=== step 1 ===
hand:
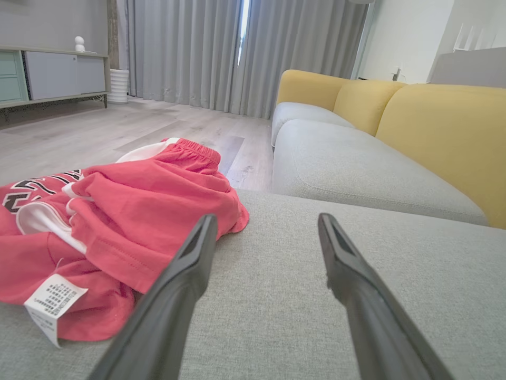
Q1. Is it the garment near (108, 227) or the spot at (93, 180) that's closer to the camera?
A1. The garment near (108, 227).

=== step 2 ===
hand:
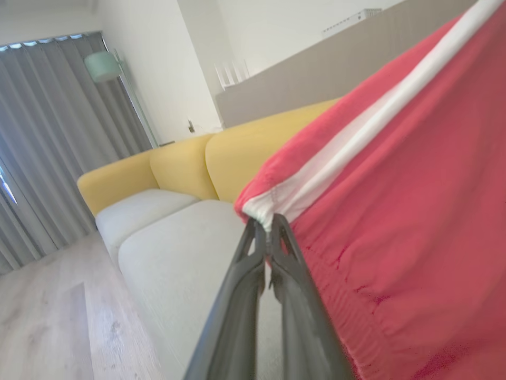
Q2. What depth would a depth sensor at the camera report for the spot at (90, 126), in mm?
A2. Approx. 2984 mm.

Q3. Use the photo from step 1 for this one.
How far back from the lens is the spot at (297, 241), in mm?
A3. Approx. 318 mm.

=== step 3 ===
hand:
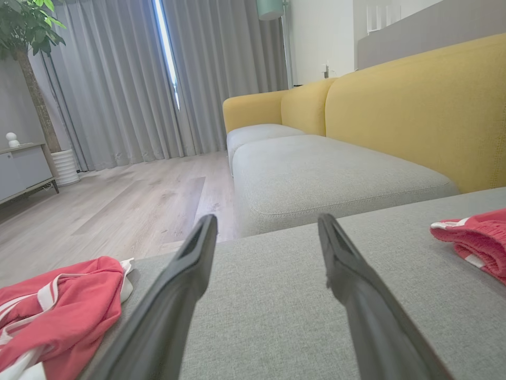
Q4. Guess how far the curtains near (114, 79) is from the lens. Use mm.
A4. Approx. 3311 mm.

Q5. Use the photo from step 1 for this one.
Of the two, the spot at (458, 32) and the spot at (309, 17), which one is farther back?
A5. The spot at (309, 17).

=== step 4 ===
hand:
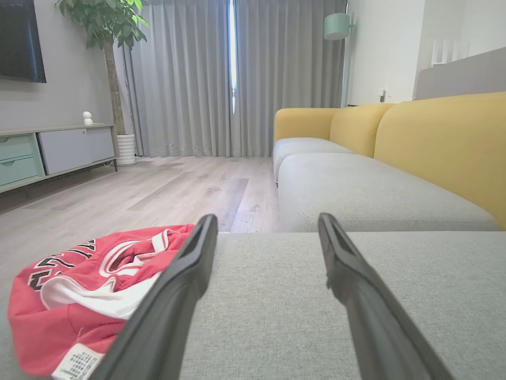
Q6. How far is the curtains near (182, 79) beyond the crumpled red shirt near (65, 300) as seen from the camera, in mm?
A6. Approx. 3366 mm.

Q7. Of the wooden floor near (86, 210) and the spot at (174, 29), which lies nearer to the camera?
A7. The wooden floor near (86, 210).

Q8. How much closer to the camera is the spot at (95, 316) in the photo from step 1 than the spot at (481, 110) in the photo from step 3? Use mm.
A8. 393 mm.

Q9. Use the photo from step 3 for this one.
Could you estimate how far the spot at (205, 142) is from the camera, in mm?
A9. Approx. 3634 mm.

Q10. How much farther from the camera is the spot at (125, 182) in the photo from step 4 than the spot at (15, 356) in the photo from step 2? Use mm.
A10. 1201 mm.

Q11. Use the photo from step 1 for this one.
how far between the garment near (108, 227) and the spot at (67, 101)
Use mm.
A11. Approx. 3168 mm.

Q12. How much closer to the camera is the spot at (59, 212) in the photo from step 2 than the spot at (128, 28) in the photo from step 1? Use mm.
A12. 511 mm.

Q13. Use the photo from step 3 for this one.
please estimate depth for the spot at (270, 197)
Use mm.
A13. Approx. 646 mm.

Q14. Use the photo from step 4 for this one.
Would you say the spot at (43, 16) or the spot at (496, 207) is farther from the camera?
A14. The spot at (43, 16).

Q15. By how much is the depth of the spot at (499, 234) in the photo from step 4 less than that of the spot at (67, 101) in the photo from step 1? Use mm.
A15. 2216 mm.

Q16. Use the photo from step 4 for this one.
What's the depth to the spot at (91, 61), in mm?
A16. Approx. 2943 mm.

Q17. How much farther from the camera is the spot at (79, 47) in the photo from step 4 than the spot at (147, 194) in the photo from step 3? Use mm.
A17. 668 mm.

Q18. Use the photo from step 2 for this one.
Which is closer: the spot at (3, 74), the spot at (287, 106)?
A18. The spot at (287, 106).

